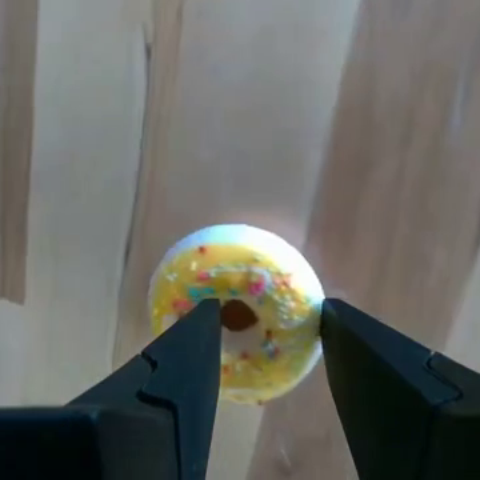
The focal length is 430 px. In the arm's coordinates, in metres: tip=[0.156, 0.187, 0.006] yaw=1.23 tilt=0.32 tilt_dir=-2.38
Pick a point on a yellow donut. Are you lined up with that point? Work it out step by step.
Yellow donut: at (243, 288)
Where the gripper would land: (278, 314)
Gap right in the picture ≈ -0.007 m
Gap up in the picture ≈ 0.009 m
Picture right, in the arm's axes = (cos(yaw), sin(yaw)) = (cos(1.23), sin(1.23)) = (0.334, 0.942)
Picture up, in the arm's axes = (-sin(yaw), cos(yaw)) = (-0.942, 0.334)
Move = gap right × picture right + gap up × picture up = -0.007 × (0.334, 0.942) + 0.009 × (-0.942, 0.334) = (-0.011, -0.004) m
New position = tip + move = (0.156, 0.187) + (-0.011, -0.004) = (0.145, 0.183) m
Length of the move = √((-0.011)² + (-0.004)²) = 0.012 m
Lined up (within 0.02 m)? 0.012 < 0.02, so yes
